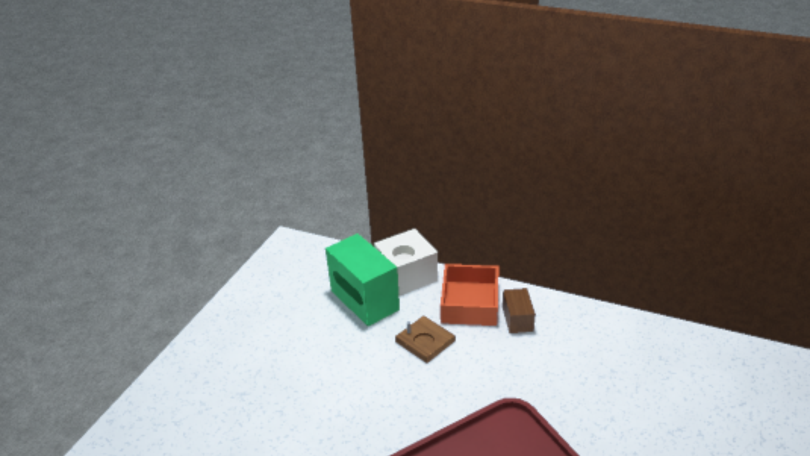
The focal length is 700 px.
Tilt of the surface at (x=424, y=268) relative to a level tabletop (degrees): 90
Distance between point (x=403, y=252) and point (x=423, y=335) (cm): 15
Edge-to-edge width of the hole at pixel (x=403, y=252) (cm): 3
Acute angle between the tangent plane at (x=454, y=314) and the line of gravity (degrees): 1
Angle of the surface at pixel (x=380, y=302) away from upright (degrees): 0
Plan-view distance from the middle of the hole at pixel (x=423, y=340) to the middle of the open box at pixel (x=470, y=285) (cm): 11
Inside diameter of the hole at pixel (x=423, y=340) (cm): 3
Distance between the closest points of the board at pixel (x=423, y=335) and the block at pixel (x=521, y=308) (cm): 8
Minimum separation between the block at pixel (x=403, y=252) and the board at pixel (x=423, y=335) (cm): 7
